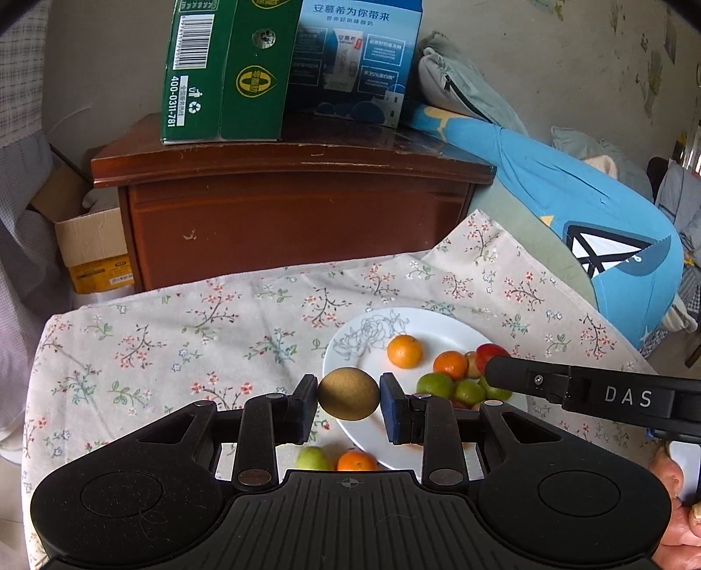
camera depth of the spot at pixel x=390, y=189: 14.6 inches.
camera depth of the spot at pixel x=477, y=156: 16.8 inches.
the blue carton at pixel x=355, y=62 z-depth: 17.0 inches.
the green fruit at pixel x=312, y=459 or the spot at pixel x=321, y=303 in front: The green fruit at pixel x=312, y=459.
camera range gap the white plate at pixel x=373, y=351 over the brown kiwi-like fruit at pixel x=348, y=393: 6.9 inches.
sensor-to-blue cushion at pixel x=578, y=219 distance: 12.0 inches.
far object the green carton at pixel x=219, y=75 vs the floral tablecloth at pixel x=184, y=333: The floral tablecloth.
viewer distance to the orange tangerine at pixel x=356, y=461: 8.1 inches.
